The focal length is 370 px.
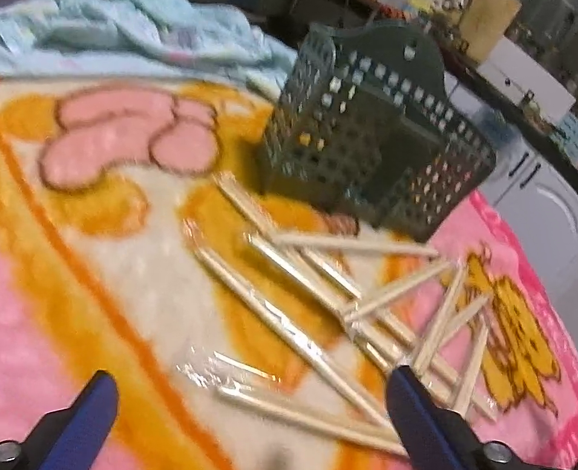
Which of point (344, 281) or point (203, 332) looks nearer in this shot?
point (203, 332)

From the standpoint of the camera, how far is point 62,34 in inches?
11.31

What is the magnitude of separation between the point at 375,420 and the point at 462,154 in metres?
0.21

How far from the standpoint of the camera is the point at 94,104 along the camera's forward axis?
0.27 m

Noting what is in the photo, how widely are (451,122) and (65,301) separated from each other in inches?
13.85

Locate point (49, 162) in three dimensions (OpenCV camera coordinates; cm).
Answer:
(-14.9, -5.1, 20.0)

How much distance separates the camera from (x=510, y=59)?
1.54 m

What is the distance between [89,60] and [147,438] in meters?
0.35

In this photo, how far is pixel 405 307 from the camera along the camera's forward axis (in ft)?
0.86

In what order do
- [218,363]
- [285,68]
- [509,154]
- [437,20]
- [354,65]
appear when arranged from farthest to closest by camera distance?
[437,20] > [509,154] > [285,68] > [354,65] > [218,363]

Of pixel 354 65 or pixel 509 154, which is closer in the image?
pixel 354 65

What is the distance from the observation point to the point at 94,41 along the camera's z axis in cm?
32.0

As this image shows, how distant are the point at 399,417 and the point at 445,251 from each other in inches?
11.66

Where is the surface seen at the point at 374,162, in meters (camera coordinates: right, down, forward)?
(0.064, -0.055, 0.273)

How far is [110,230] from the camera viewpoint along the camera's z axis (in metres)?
0.19

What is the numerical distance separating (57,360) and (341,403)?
0.14 meters

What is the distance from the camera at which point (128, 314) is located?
0.519 ft

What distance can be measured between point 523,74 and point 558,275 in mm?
1021

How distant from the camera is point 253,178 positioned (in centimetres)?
28.6

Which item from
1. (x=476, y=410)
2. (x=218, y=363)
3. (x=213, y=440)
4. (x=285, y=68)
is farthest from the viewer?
(x=285, y=68)

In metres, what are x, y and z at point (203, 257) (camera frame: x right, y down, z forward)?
(-0.047, 0.012, 0.202)

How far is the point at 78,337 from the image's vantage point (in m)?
0.14

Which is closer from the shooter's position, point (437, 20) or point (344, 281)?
point (344, 281)
